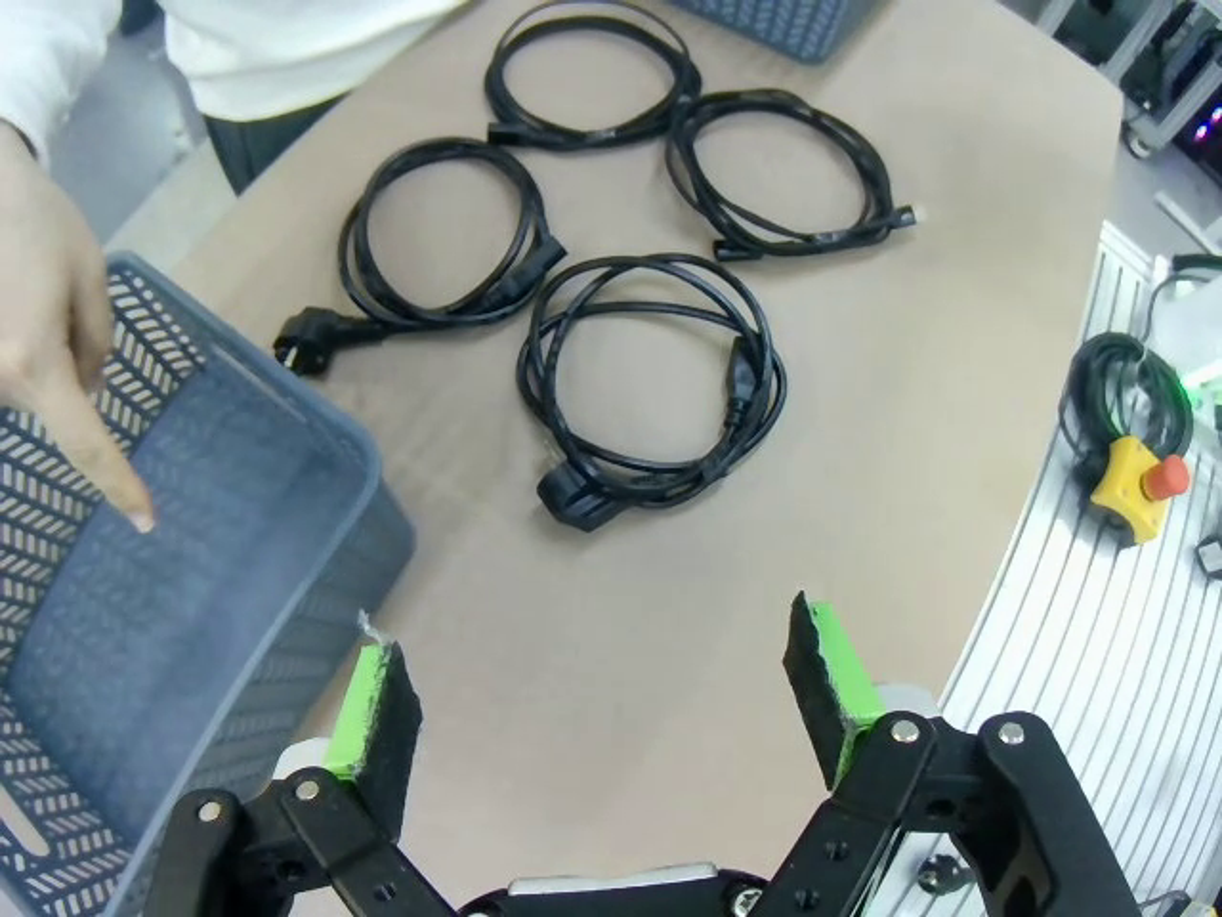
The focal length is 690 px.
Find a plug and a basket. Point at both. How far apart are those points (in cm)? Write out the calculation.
Plug: pixel (575, 501), depth ~ 37.0 cm
Basket: pixel (167, 658), depth ~ 35.1 cm
Gap across the image ~ 27.0 cm
Depth gap = 37.0 - 35.1 = 1.9 cm
Total distance = sqrt(gap across the image**2 + depth gap**2) = sqrt(27.0**2 + 1.9**2) = 27.1 cm
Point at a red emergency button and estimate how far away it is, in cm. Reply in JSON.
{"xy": [1169, 478], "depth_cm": 47.7}
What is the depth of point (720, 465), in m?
0.391
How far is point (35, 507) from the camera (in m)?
0.318
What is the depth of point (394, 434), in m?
0.403
